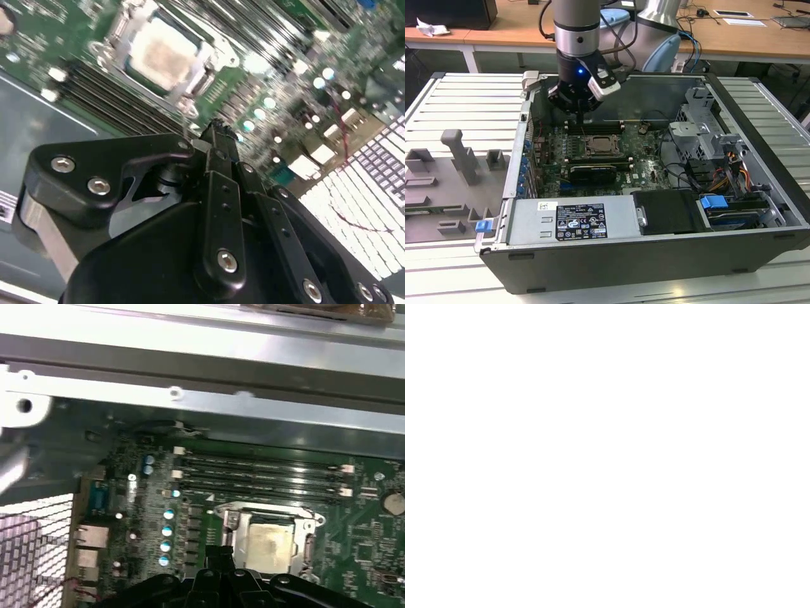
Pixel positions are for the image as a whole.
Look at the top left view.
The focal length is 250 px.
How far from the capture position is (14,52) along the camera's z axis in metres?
0.201

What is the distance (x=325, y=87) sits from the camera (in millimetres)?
206

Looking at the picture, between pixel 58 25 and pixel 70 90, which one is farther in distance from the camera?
pixel 70 90

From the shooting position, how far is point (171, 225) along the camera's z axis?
0.242ft

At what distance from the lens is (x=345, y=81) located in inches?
8.04

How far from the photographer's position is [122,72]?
0.667ft

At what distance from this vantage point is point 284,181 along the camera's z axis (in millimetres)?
246

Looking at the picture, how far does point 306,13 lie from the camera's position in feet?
0.518

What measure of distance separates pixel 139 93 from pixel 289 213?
16.0 cm

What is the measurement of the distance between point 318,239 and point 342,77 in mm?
159

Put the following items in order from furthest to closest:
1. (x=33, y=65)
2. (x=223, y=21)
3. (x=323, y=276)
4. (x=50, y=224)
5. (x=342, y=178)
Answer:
(x=342, y=178), (x=33, y=65), (x=223, y=21), (x=323, y=276), (x=50, y=224)

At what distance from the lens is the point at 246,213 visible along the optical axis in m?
0.101

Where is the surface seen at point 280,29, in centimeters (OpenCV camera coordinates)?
(5.9, -8.9, 18.4)

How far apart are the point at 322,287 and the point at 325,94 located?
0.179m

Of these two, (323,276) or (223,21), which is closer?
(323,276)

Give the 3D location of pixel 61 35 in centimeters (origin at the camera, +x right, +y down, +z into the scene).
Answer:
(-10.8, -8.9, 19.3)

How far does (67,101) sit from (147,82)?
0.074m

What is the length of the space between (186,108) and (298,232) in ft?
0.475

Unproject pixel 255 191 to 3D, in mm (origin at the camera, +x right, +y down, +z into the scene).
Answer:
(23, 17, 105)

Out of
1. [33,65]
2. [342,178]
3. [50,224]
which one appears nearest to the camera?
[50,224]

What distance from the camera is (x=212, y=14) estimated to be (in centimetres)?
18.1

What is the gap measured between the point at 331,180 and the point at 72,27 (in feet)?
0.778

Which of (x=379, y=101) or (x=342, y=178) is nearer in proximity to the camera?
(x=379, y=101)
